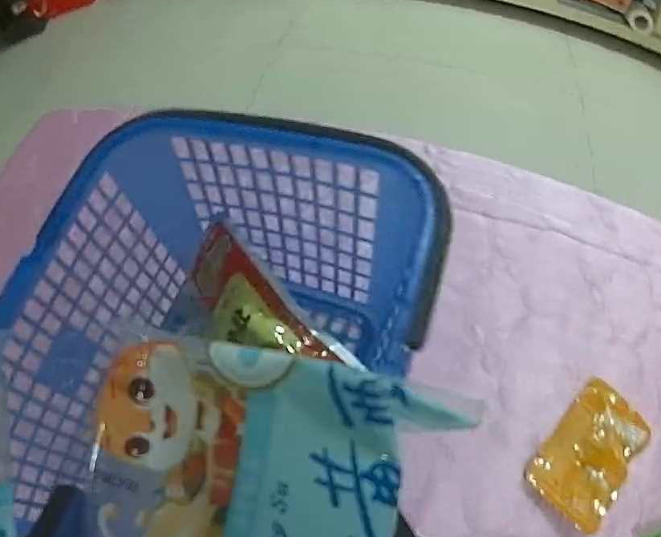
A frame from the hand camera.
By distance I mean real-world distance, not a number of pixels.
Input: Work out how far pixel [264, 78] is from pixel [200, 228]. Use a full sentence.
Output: Measured point to point, pixel [264, 78] and pixel [200, 228] are 36.9in apart.
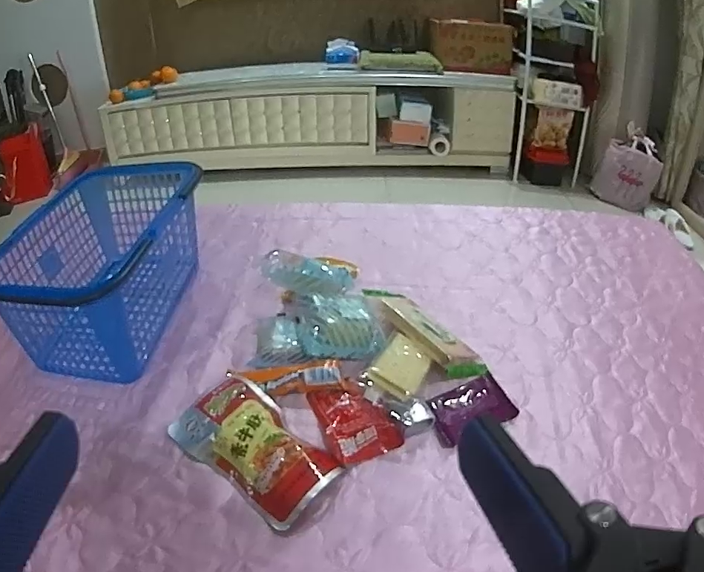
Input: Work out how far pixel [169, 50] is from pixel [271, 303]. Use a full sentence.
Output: Measured point to point, pixel [169, 50] and pixel [271, 303] are 72.6in apart.
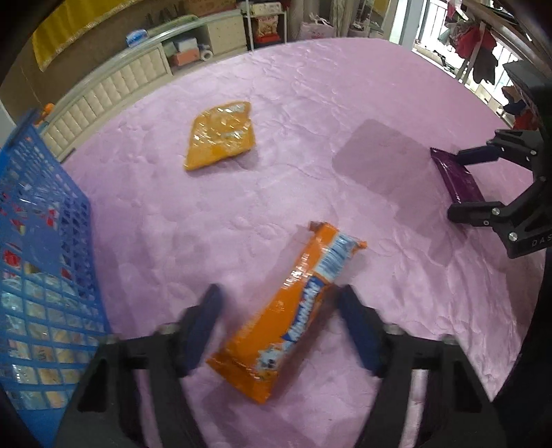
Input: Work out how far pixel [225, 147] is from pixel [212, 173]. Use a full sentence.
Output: Measured point to point, pixel [225, 147] and pixel [212, 173] are 1.0in apart.
